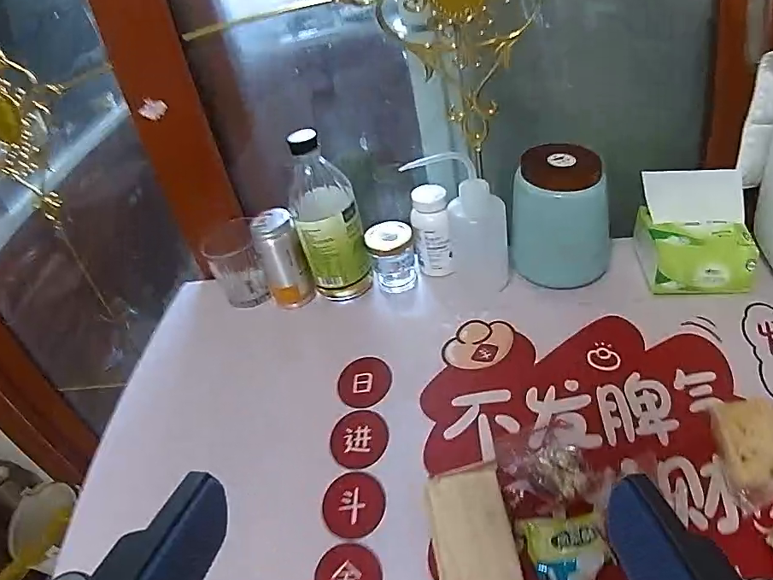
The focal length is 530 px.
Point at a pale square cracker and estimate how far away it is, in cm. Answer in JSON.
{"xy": [752, 442], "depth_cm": 36.2}
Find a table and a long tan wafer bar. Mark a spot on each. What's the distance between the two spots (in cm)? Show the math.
Table: at (243, 358), depth ≈ 56.3 cm
Long tan wafer bar: at (479, 549), depth ≈ 35.3 cm
Difference in the image plane ≈ 26.7 cm
Depth difference = 56.3 - 35.3 = 21.0 cm
Total distance = √(difference in the image plane² + depth difference²) = √(26.7² + 21.0²) = 34.0 cm
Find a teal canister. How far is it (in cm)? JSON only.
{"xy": [562, 220], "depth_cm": 50.1}
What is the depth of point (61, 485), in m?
1.123
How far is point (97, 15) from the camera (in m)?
0.416
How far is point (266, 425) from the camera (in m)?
0.493
